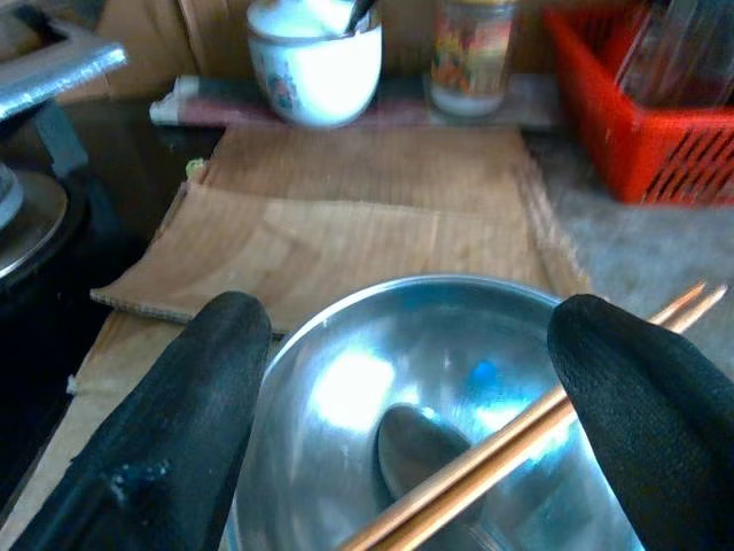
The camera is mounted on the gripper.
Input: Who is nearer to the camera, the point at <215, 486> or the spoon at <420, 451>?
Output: That's the point at <215, 486>.
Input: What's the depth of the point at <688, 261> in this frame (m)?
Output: 0.305 m or so.
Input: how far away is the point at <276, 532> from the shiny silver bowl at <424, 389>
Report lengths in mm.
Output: Around 78 mm, point to point.
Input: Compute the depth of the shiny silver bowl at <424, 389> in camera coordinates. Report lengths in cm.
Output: Looks like 19.3 cm.
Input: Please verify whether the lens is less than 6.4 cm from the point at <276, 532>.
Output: No.
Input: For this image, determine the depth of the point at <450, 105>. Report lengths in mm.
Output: Estimated at 427 mm.
